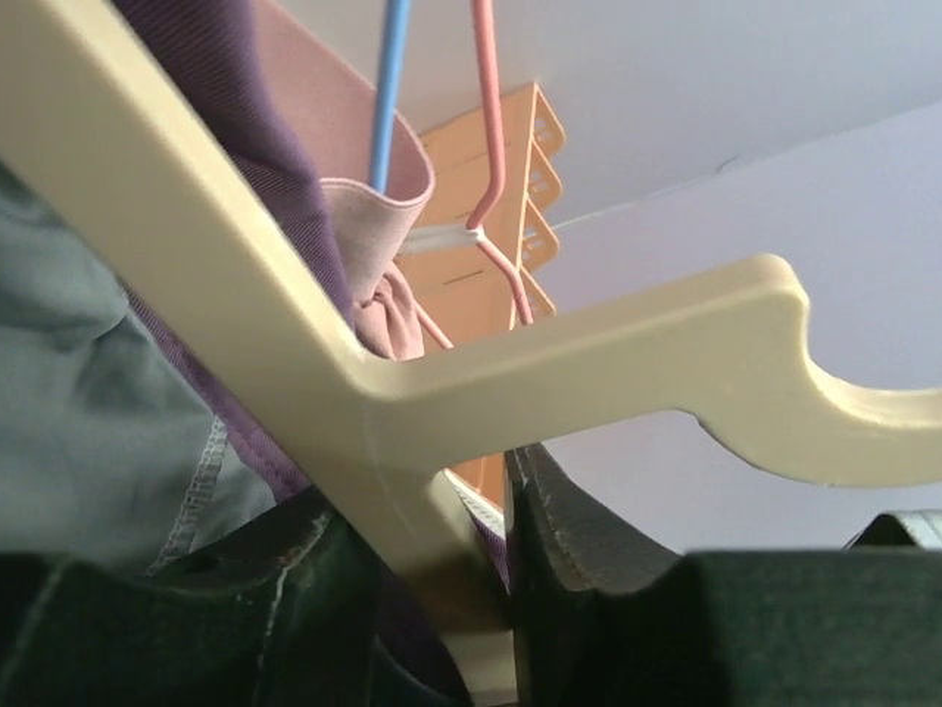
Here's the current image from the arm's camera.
What depth would a depth sensor at the camera report for the pink garment at [386, 217]? Tell me briefly. Along the camera's viewing axis, the pink garment at [386, 217] is 5.3 in out.
left or right for the pink garment at [386, 217]
Tell me briefly. To reach the pink garment at [386, 217], the hand has to go left.
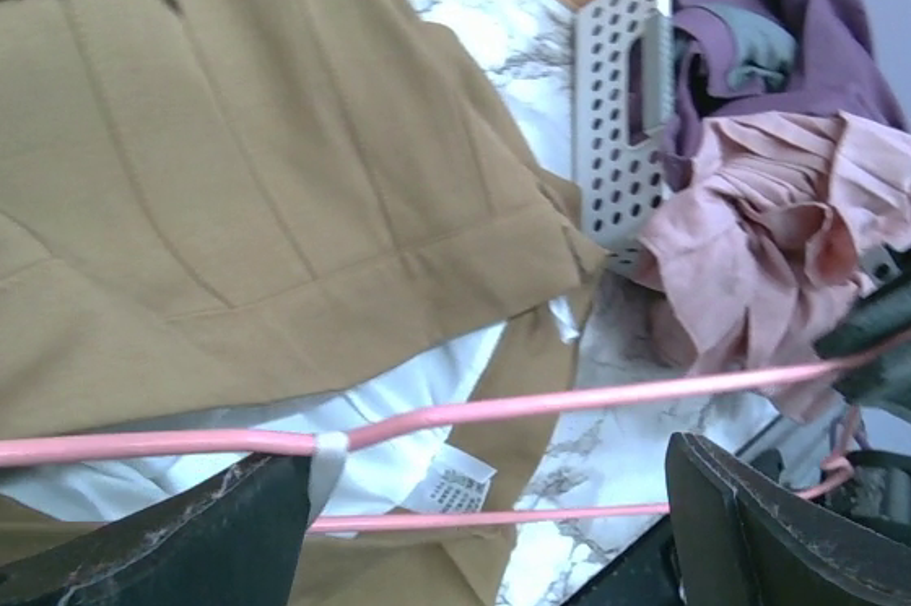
What depth would a depth sensor at the camera report for the white basket at [618, 173]? Tell me briefly. Along the camera's viewing axis, the white basket at [618, 173] is 17.4 in out.
left or right for the white basket at [618, 173]
Tell me briefly. To reach the white basket at [618, 173], the hand has to go right.
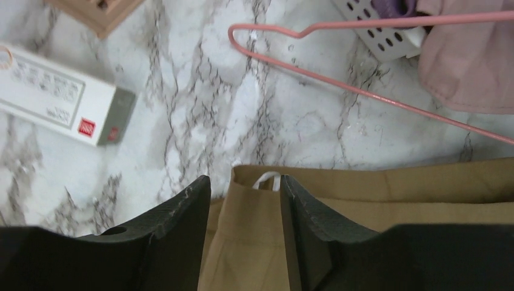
What depth would a depth sensor at the camera report for the white basket at [393, 43]? Tell me briefly. Along the camera's viewing axis, the white basket at [393, 43] is 8.1 in out.
left or right for the white basket at [393, 43]
Tell me briefly. To reach the white basket at [393, 43], the hand has to go right.
